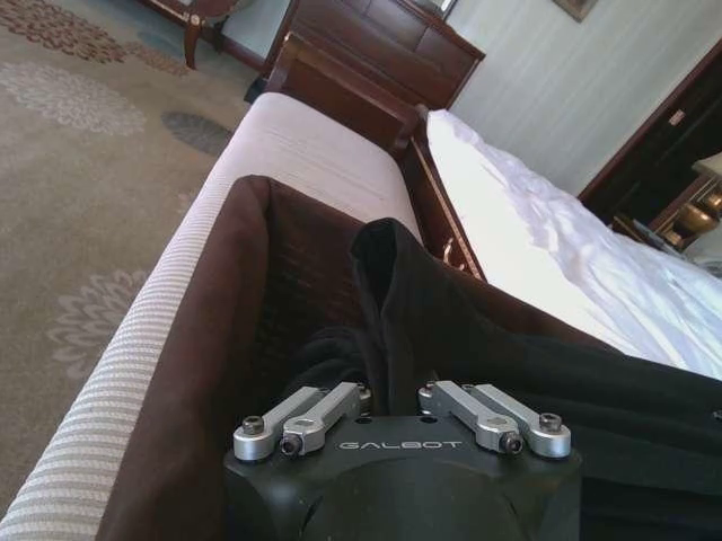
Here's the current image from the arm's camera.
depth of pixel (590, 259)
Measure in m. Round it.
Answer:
0.9 m
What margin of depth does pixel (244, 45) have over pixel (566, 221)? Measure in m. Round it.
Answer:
1.8 m
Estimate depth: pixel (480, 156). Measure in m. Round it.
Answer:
1.1 m
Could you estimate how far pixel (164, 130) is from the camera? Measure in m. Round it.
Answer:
1.7 m
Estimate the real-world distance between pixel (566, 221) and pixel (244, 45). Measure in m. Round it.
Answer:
2.7 m
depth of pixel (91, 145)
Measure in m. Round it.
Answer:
1.4 m
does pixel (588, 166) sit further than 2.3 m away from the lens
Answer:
yes
